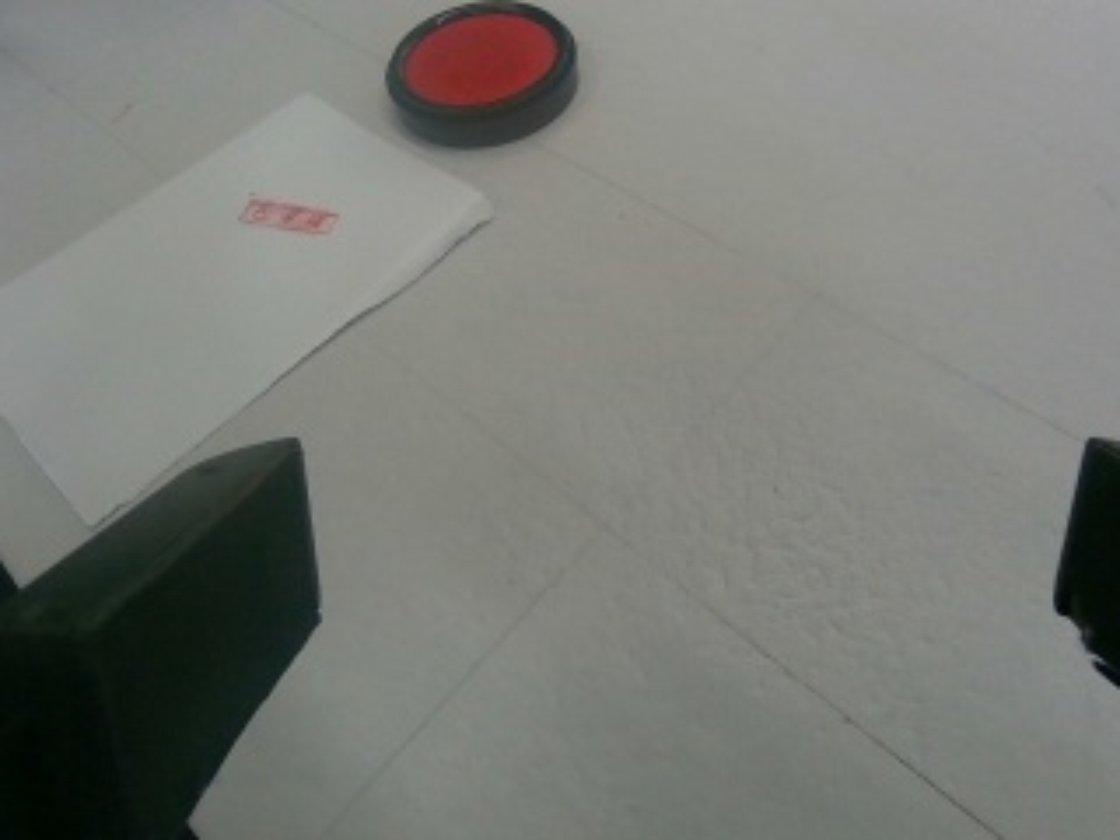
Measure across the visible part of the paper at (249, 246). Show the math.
Physical size: about 14.6 cm
Endpoints: (15, 427), (383, 143)
Size in the image = sqrt((383 - 15)^2 + (427 - 143)^2) = 465 px
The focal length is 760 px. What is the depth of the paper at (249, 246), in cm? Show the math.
Depth = focal length * physical size / size in the image = 760 * 14.6 / 465 = 23.9 cm
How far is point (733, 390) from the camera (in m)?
0.205
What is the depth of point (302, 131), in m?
0.279
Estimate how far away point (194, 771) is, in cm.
6.9
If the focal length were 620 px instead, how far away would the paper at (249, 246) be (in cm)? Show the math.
Depth = focal length * physical size / size in the image = 620 * 14.6 / 465 = 19.5 cm
